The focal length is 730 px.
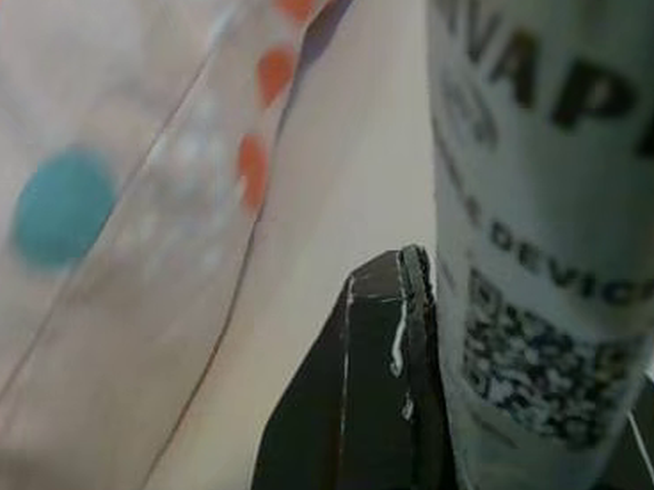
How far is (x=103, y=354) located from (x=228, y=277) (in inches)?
1.91

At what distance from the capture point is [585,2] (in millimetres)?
38

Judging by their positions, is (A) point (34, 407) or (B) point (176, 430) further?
(B) point (176, 430)

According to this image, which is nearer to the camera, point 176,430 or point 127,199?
point 127,199

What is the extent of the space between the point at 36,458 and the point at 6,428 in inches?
0.57

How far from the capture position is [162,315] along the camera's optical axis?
0.215 meters

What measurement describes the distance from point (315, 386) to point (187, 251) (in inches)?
5.96

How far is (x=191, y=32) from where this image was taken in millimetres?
207

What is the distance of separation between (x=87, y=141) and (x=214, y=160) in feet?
0.135

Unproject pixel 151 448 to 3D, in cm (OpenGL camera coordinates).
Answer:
(-5.5, -6.4, -23.3)

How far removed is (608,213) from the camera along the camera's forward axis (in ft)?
0.147

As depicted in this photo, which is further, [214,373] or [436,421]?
[214,373]

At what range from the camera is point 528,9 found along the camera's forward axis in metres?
0.040

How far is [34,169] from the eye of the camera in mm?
178

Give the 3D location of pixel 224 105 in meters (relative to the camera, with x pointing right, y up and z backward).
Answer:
(-0.032, 0.043, -0.220)

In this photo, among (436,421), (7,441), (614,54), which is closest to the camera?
(614,54)

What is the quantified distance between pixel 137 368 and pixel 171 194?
0.051 metres

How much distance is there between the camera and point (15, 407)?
18.1cm

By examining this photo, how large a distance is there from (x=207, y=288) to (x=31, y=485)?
0.071 meters

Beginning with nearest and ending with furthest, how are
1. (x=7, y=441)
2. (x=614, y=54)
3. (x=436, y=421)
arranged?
1. (x=614, y=54)
2. (x=436, y=421)
3. (x=7, y=441)

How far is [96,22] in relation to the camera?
188 mm

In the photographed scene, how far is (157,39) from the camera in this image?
199 millimetres

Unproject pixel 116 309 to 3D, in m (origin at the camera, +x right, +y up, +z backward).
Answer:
(-0.057, -0.018, -0.200)
